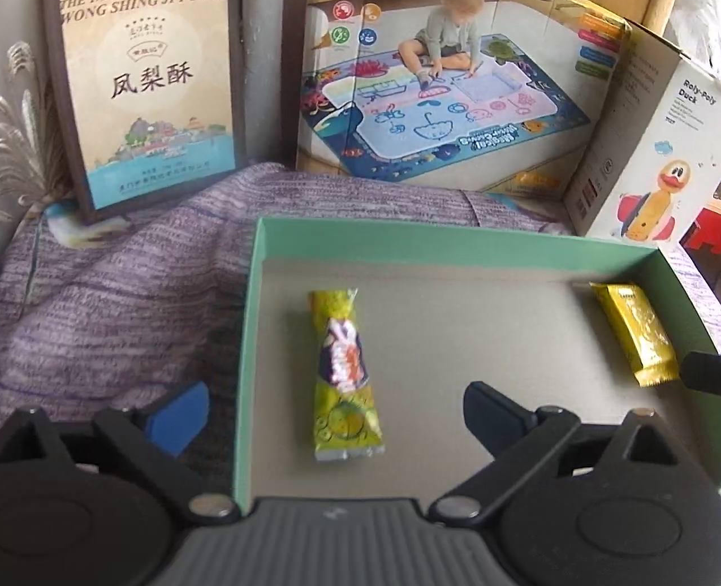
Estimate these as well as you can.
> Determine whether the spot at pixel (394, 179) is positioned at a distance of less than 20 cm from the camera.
no
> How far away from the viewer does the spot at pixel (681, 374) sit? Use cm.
~29.2 cm
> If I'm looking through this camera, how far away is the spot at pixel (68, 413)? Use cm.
~21.9 cm
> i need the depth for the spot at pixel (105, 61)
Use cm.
~24.6 cm
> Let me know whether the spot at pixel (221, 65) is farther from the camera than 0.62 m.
no
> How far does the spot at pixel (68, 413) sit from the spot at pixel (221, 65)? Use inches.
~11.9 in
